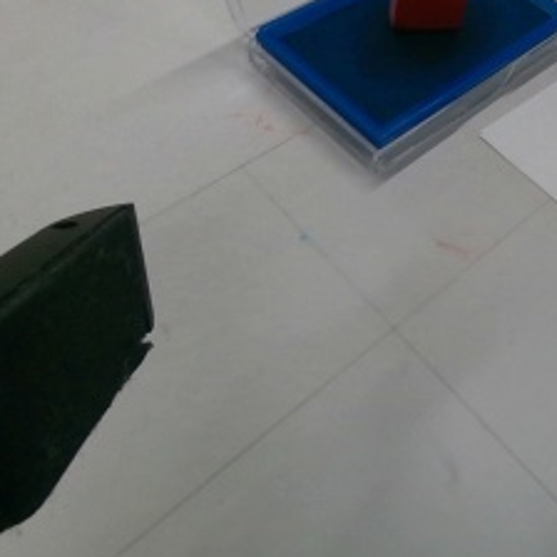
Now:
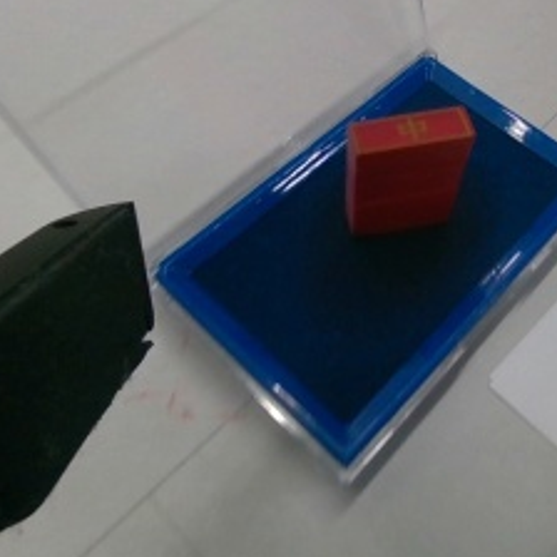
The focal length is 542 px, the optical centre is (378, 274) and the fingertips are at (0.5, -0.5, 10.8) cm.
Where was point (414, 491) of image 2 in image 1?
[423, 183]
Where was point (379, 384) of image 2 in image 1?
[404, 107]
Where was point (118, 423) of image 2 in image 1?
[221, 129]
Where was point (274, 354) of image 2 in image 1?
[334, 85]
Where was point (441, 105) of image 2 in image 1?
out of view
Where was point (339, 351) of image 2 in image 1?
[378, 88]
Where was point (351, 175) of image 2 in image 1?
out of view
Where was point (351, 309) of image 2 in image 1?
[388, 68]
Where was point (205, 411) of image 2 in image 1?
[281, 127]
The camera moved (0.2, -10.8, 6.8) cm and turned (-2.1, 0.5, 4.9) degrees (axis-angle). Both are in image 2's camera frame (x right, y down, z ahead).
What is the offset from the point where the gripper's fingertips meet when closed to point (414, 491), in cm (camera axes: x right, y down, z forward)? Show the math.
In image 1: (423, 183)
Lens distortion: small
Corrected for the turn = (423, 183) rotated by (2.1, -0.5, -4.9) degrees = (410, 159)
Shift in y = 159 - 491 = -332 px
Pixels from centre = 159 - 274 = -115 px
Depth = (focal length * move down - pixels from centre * move ahead) / shift = (542 * (-10.8) - (-115) * 6.8) / (-332) = (-5853.6 - (-782)) / (-332) = -5071.6 / (-332) = 15.3 cm
Right of the camera = (x - centre x) * depth / focal length = (414 - 378) * 15.3 / 542 = 1.0 cm
Down from the camera = (y - centre y) * depth / focal length = (491 - 274) * 15.3 / 542 = 6.1 cm
From the fingertips = (right, down, depth) - fingertips = (1.0, 6.1, 15.3) - (0.5, -0.5, 10.8) = (0.5, 6.6, 4.5) cm
If I closed now, would that point be between the fingertips? no
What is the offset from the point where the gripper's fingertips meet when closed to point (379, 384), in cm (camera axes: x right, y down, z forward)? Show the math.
In image 1: (404, 107)
Lens distortion: small
Corrected for the turn = (404, 107) rotated by (2.1, -0.5, -4.9) degrees = (384, 84)
Shift in y = 84 - 384 = -300 px
Pixels from centre = 84 - 274 = -190 px
Depth = (focal length * move down - pixels from centre * move ahead) / shift = (542 * (-10.8) - (-190) * 6.8) / (-300) = (-5853.6 - (-1292)) / (-300) = -4561.6 / (-300) = 15.2 cm
Right of the camera = (x - centre x) * depth / focal length = (379 - 378) * 15.2 / 542 = 0.0 cm
Down from the camera = (y - centre y) * depth / focal length = (384 - 274) * 15.2 / 542 = 3.1 cm
From the fingertips = (right, down, depth) - fingertips = (0.0, 3.1, 15.2) - (0.5, -0.5, 10.8) = (-0.5, 3.6, 4.4) cm
If I closed now, would that point be between the fingertips? no
